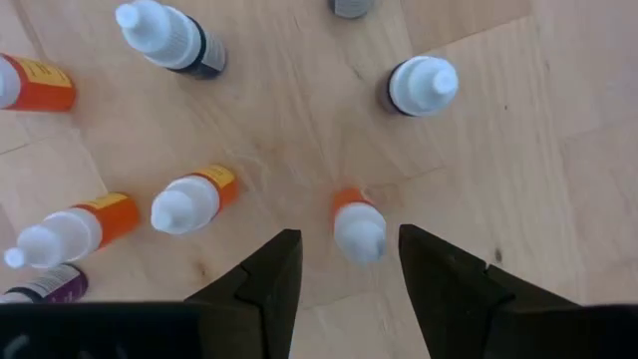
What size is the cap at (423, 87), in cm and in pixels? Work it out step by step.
Real span ≈ 1.7 cm
Opposite edges: (423, 56), (423, 116)
Span in the image = 116 - 56 = 60 px
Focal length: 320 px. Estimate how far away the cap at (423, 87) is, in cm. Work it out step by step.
Distance from the camera = focal length * real span / span in the image = 320 * 1.7 / 60 = 9.1 cm
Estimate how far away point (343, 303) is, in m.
0.146
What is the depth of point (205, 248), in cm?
14.3
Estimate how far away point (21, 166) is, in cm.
13.8
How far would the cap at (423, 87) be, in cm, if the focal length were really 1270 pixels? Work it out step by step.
Distance from the camera = focal length * real span / span in the image = 1270 * 1.7 / 60 = 36.0 cm
